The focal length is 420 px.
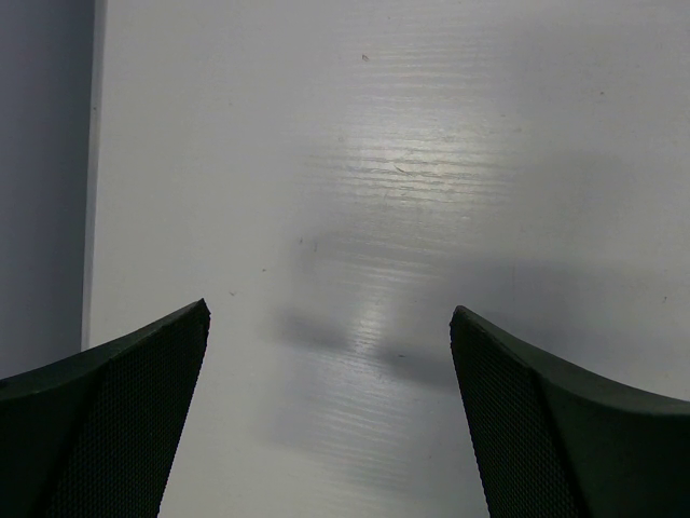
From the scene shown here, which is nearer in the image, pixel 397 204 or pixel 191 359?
pixel 191 359

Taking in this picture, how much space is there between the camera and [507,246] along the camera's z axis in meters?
0.185

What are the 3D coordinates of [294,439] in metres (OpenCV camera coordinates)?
(-0.025, 0.090, 0.214)

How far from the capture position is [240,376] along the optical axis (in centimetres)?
22.2

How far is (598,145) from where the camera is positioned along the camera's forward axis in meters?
0.174

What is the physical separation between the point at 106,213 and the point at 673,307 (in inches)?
11.05

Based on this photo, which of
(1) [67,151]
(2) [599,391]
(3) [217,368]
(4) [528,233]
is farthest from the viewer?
(1) [67,151]

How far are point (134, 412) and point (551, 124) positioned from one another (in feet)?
0.605

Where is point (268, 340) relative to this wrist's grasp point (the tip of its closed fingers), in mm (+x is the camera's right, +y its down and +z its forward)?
(-32, 23, 67)

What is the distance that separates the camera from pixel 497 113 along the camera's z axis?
18.3cm

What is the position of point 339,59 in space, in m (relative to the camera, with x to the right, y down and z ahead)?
(-0.002, -0.095, 0.199)

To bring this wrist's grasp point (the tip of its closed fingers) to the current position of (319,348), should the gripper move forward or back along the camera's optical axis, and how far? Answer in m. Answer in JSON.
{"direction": "forward", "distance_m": 0.060}

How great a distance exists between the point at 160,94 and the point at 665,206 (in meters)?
0.244

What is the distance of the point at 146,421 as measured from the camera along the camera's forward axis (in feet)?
0.340

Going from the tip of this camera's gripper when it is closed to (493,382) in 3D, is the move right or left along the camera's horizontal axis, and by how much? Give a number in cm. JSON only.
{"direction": "right", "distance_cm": 4.3}

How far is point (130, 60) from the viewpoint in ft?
0.743

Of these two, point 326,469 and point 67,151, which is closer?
point 326,469

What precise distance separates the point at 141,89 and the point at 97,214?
74mm

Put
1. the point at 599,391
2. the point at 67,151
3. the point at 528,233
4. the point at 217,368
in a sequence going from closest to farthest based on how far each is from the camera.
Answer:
the point at 599,391
the point at 528,233
the point at 217,368
the point at 67,151

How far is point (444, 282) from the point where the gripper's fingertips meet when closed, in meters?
0.068

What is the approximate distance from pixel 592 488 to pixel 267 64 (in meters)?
0.209

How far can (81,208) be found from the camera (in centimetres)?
24.6

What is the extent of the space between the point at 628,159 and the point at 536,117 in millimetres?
40

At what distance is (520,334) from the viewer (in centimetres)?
18.6

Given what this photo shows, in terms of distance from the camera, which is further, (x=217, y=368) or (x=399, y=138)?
(x=217, y=368)

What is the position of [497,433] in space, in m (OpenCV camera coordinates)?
(0.038, 0.042, 0.102)

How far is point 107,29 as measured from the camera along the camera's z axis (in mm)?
229
